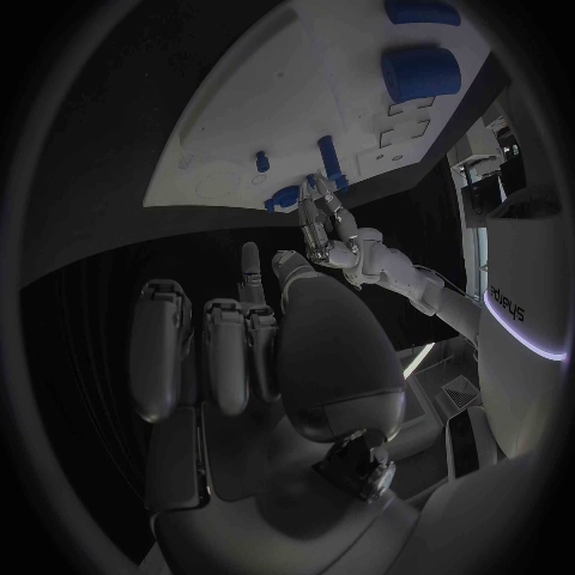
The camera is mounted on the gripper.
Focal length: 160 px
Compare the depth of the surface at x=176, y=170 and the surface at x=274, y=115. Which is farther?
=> The surface at x=176, y=170
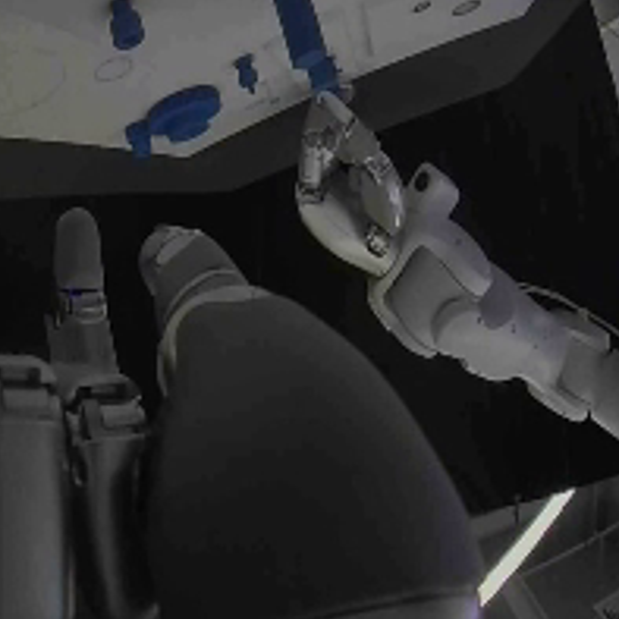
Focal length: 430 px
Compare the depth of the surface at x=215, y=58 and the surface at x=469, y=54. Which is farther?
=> The surface at x=469, y=54
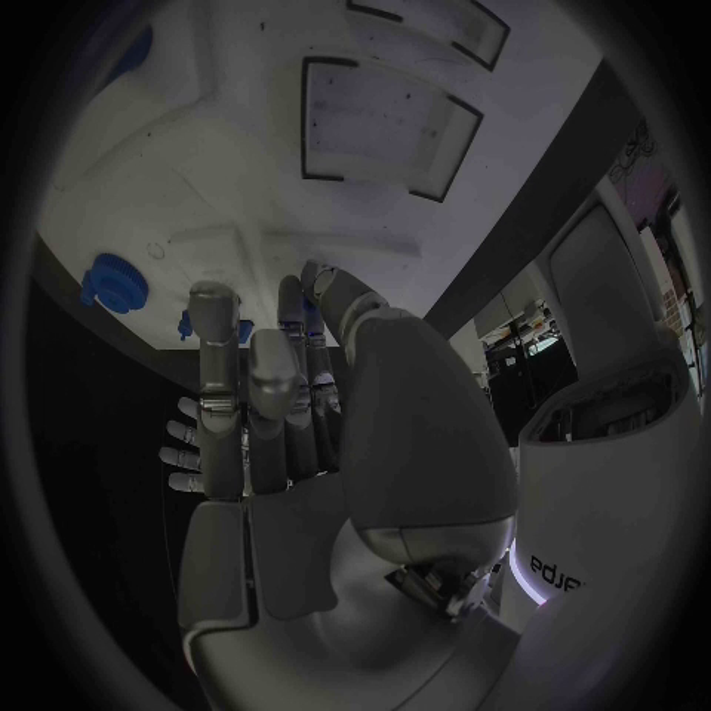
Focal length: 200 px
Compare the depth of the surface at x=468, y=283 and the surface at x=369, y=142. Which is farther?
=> The surface at x=468, y=283
